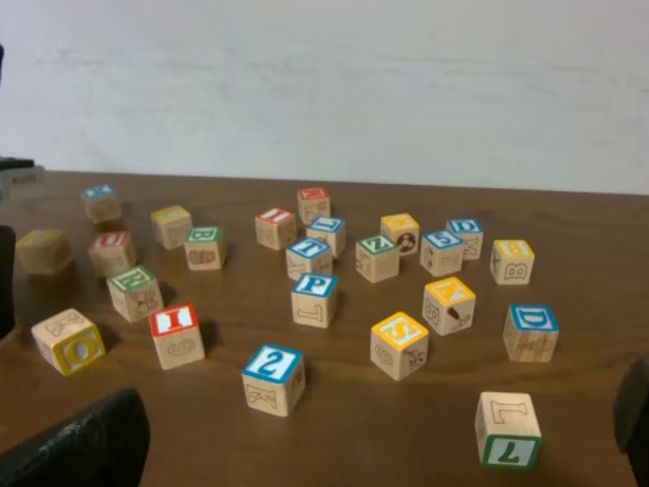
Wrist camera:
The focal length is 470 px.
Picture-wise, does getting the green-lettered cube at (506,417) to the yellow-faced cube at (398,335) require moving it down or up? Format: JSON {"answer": "up"}
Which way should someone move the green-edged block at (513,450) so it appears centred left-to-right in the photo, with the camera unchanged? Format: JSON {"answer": "left"}
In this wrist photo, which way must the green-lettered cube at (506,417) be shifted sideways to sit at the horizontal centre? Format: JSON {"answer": "left"}
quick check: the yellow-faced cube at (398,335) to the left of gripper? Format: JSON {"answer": false}
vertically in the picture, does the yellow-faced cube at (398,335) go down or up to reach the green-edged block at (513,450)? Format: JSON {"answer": "down"}
